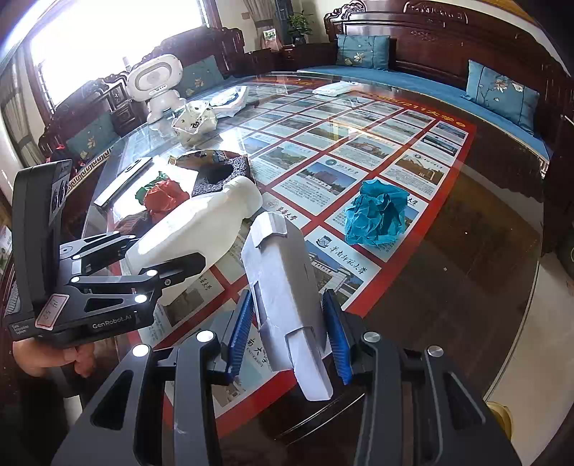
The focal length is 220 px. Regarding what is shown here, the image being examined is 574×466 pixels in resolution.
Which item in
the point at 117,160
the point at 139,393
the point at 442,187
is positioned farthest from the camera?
the point at 117,160

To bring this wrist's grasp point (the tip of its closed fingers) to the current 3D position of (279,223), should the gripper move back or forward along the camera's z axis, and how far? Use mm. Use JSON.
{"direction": "back", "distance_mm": 21}

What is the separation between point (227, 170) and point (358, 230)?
17.1 cm

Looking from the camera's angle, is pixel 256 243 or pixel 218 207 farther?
pixel 218 207

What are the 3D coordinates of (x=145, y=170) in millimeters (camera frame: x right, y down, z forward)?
(-299, -149, 386)

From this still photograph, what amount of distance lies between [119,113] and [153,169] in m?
1.286

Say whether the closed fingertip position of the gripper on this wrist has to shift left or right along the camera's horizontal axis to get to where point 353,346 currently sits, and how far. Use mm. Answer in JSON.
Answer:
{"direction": "right", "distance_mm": 24}

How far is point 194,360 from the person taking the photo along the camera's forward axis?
6.3 cm

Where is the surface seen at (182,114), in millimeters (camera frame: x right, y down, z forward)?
(-235, -286, 402)

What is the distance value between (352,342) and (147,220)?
25.5 cm

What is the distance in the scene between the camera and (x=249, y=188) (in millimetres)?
200

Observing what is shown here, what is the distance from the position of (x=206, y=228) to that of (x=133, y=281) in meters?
0.072

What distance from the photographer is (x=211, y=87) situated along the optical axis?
5.015ft

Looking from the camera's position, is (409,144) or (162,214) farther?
(409,144)

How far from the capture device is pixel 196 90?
147.5cm

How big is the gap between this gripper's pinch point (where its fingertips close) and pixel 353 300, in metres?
0.057

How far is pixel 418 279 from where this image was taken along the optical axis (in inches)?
6.06

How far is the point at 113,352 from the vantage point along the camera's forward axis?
153 mm

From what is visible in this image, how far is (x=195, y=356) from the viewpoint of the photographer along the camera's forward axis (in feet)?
0.213

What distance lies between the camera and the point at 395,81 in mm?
873

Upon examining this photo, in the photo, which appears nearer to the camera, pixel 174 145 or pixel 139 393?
pixel 139 393

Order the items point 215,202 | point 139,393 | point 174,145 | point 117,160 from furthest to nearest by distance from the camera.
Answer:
point 117,160 > point 174,145 > point 215,202 > point 139,393

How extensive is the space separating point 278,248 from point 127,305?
0.090 meters

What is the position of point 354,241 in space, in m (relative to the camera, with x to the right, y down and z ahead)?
(0.056, 0.000, 0.171)

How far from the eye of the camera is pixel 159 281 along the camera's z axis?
0.426 feet

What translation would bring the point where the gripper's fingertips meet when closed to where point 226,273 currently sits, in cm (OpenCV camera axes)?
(-5.3, -0.7, 6.1)

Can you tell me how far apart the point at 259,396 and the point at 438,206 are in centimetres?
24.6
